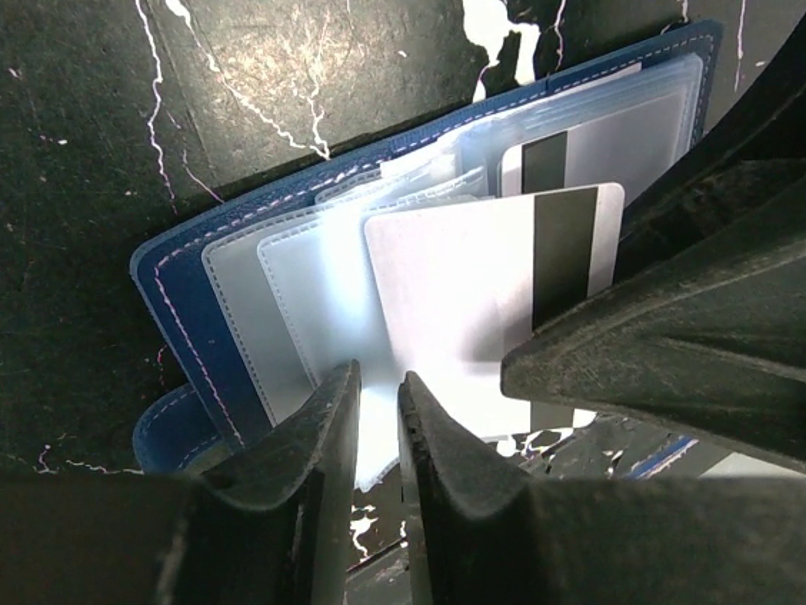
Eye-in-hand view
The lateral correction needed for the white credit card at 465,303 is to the right.
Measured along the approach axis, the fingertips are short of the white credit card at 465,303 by 0.9 cm.
